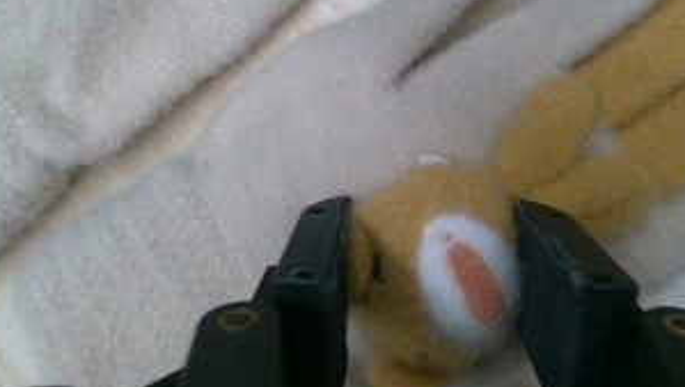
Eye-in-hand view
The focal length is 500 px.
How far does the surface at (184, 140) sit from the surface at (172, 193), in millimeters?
Straight line: 16 millimeters.
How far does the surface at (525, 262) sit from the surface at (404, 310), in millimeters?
Straight line: 22 millimeters.
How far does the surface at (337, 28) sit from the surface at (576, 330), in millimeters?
Straight line: 94 millimeters.
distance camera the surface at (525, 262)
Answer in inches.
Approximately 3.3 inches.
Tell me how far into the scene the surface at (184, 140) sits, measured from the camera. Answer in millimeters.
About 136 millimeters from the camera.
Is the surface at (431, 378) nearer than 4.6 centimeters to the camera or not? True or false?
false
